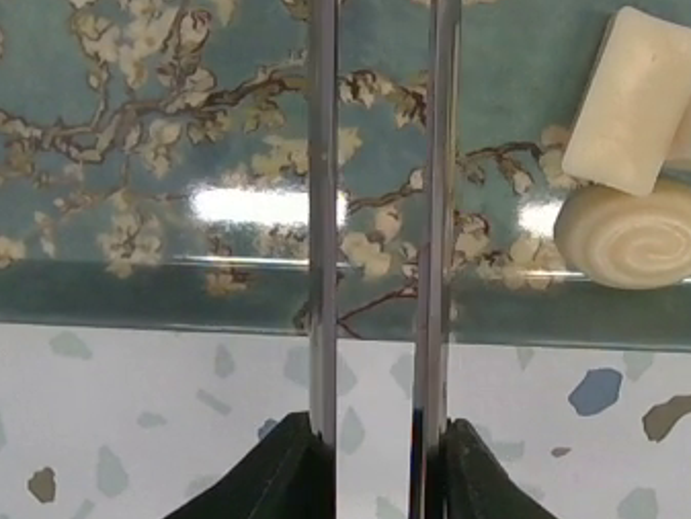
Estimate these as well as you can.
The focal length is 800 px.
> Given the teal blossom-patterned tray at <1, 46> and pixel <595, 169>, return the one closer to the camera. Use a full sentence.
Comparing the teal blossom-patterned tray at <1, 46> with pixel <595, 169>, the nearer to the camera is pixel <595, 169>.
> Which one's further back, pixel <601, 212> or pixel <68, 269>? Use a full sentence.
Checking pixel <601, 212> against pixel <68, 269>, the farther from the camera turns out to be pixel <68, 269>.
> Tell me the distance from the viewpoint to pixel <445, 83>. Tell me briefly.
Pixel <445, 83> appears at a camera distance of 18 centimeters.
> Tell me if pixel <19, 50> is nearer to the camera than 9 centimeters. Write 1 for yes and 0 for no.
0
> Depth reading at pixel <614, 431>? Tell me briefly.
The camera is separated from pixel <614, 431> by 21 centimeters.
